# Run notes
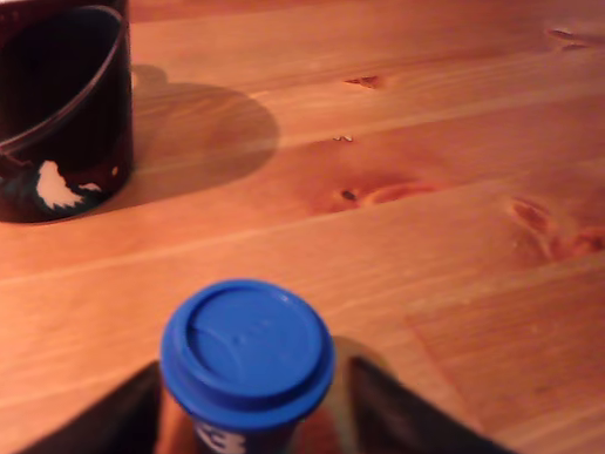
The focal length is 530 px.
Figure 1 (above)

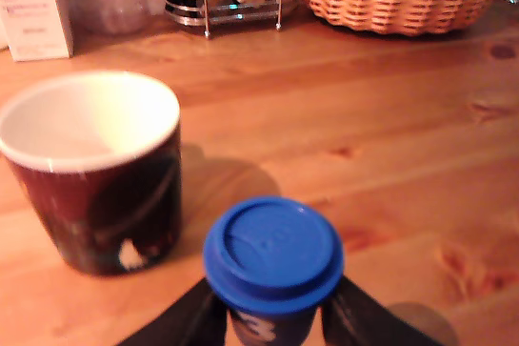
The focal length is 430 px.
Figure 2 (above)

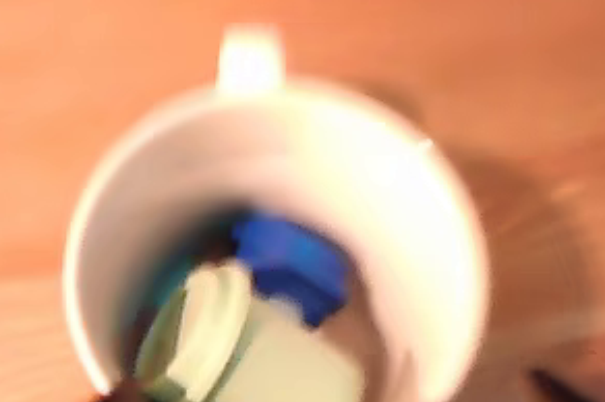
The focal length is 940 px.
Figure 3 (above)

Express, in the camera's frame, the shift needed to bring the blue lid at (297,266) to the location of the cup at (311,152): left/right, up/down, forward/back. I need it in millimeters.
3 mm to the right, 27 mm up, 13 mm back
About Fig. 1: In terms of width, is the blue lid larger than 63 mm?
no
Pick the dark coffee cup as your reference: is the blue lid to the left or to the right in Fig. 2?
right
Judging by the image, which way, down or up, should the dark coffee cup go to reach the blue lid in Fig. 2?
down
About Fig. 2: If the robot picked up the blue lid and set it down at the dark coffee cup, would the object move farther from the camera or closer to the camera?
farther
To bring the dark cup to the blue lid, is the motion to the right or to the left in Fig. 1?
right
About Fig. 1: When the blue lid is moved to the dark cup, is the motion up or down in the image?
up
